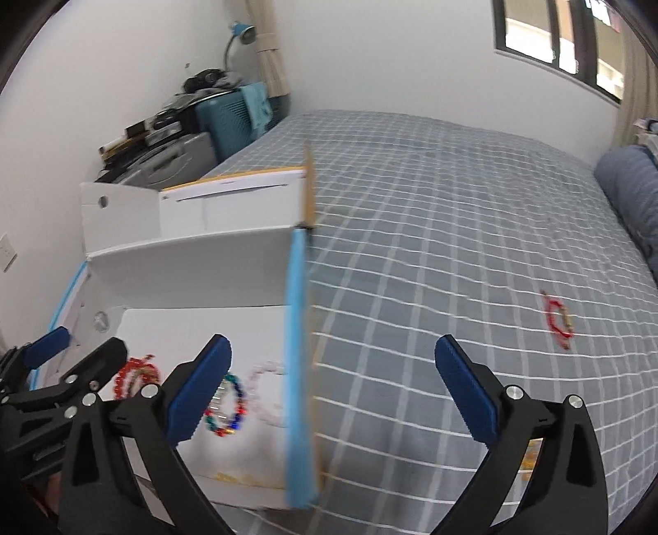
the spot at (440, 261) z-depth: 0.371 metres
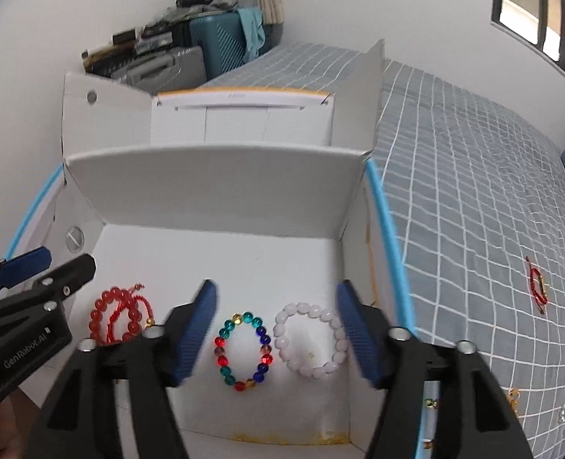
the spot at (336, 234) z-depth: 0.274 metres
